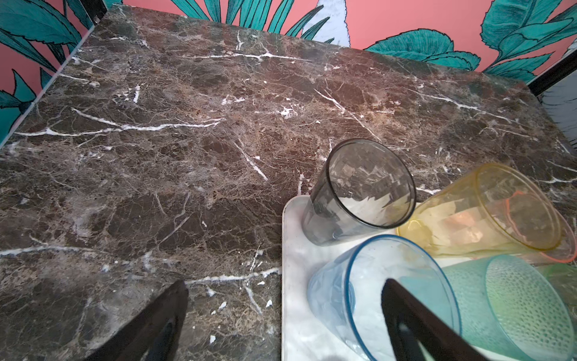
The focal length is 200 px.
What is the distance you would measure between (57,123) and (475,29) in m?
0.887

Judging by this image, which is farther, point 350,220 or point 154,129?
point 154,129

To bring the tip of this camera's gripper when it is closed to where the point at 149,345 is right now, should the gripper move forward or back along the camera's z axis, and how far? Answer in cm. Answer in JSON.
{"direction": "back", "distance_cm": 2.4}

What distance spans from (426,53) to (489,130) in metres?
0.246

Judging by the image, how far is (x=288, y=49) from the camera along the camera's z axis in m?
0.484

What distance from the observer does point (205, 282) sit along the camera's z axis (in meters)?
0.248

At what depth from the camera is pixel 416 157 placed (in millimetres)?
395

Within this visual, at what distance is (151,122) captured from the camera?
33.5cm

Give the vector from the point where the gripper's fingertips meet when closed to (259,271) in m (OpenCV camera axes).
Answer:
(-0.029, 0.066, 0.169)

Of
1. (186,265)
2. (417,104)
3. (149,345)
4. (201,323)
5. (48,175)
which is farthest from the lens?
(417,104)

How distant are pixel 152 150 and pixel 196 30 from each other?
0.306 m

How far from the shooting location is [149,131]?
1.075ft

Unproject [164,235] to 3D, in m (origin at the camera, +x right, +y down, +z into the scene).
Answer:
(-0.153, 0.074, 0.264)

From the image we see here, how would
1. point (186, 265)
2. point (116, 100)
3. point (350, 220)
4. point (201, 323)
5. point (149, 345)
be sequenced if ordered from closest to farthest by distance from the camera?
point (149, 345) → point (350, 220) → point (201, 323) → point (186, 265) → point (116, 100)

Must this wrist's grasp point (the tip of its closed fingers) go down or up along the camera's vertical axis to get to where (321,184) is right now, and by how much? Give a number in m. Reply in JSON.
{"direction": "up", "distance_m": 0.042}

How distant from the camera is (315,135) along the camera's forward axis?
14.91 inches

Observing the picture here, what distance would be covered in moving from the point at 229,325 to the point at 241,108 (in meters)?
0.315

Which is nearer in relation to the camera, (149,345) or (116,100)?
(149,345)

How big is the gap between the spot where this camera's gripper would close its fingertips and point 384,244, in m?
0.104

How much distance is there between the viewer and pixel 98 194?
273 mm

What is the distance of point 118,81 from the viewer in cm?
36.3

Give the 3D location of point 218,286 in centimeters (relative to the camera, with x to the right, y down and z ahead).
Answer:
(-7.9, 12.8, 24.8)

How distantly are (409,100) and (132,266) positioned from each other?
1.925ft

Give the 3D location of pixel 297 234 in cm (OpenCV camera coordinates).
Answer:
(2.0, 7.9, 28.6)

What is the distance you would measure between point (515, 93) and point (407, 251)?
2.357 ft

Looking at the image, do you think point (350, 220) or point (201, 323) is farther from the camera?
point (201, 323)

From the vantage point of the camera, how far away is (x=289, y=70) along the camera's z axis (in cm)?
45.0
